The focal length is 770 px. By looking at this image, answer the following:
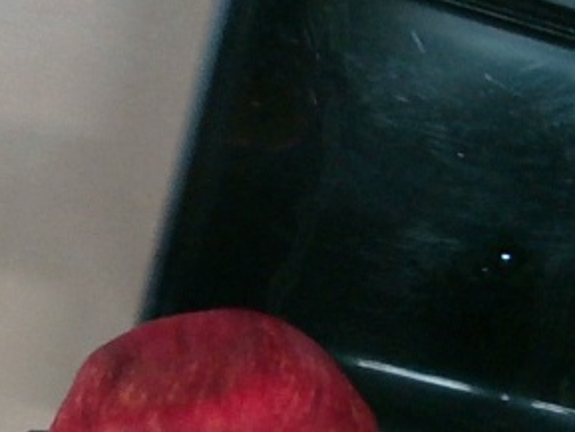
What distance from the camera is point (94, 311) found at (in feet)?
1.258

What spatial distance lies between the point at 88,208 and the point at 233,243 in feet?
0.234

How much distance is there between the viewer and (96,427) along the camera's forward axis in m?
0.128

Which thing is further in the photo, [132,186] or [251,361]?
[132,186]

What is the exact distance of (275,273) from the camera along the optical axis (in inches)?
14.82

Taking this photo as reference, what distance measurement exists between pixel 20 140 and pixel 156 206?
0.070m

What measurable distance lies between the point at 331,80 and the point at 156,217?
105 millimetres

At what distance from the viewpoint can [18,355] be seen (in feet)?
1.283

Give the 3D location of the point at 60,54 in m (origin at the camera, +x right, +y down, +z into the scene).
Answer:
(-0.102, -0.073, 0.342)

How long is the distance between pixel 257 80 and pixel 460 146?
0.322 ft

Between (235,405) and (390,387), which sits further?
(390,387)

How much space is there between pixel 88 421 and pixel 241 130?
235 millimetres

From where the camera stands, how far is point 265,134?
1.160 feet

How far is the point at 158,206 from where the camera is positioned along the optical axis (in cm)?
36.6

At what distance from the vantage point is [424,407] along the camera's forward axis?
39.9 cm

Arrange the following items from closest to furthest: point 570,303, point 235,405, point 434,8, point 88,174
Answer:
point 235,405, point 434,8, point 88,174, point 570,303

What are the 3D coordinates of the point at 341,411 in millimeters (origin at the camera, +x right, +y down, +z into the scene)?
(9, 34, 137)

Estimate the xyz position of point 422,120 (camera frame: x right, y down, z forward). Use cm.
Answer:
(6.1, -4.4, 35.2)

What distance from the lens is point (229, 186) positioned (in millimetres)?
362

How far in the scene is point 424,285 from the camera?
37.9 cm

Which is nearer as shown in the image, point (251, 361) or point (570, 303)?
point (251, 361)

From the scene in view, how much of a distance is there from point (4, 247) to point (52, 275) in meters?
0.027

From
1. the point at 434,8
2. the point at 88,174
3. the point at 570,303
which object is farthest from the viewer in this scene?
the point at 570,303
